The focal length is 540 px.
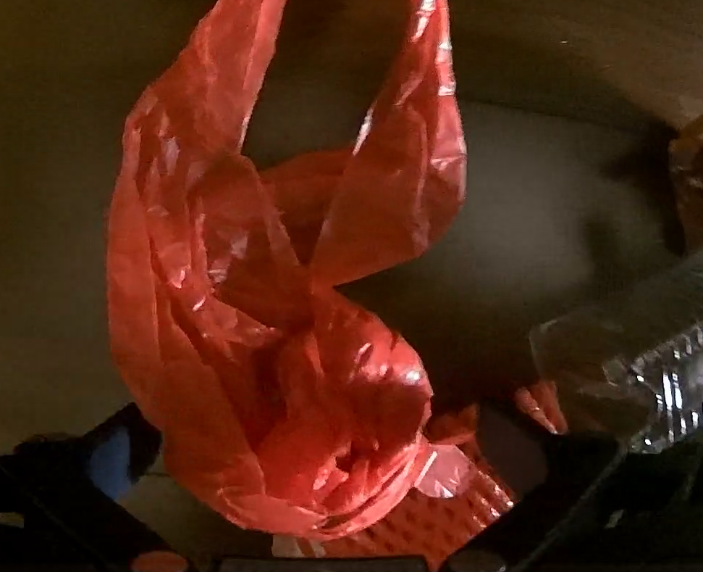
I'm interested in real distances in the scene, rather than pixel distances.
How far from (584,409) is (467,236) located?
0.076 metres

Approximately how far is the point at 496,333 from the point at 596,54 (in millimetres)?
119

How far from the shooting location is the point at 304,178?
0.577ft

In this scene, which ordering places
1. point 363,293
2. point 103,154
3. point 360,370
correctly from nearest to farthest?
point 360,370
point 103,154
point 363,293

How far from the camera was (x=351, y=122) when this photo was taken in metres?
0.181

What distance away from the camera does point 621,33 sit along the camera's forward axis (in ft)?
0.609

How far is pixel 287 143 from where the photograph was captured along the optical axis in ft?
0.588

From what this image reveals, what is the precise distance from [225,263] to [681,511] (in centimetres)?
11.6

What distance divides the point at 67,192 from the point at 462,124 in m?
0.143

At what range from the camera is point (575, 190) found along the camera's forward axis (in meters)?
0.198

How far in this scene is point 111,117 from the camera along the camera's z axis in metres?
0.166

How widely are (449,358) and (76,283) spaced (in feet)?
0.466

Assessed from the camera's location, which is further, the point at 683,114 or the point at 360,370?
the point at 683,114

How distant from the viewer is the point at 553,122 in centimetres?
19.1

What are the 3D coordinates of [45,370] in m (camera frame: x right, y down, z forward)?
(-0.116, 0.033, 0.181)

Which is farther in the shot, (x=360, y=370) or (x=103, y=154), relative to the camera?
(x=103, y=154)

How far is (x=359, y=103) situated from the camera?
180 mm

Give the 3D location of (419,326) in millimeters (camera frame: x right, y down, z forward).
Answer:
(25, 15, 201)

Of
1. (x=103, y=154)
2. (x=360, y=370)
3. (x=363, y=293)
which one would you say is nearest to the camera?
(x=360, y=370)

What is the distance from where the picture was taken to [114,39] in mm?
160

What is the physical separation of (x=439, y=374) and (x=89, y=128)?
0.158 m

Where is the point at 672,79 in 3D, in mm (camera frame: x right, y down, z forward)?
(141, -88, 193)

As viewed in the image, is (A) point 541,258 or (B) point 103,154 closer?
(B) point 103,154
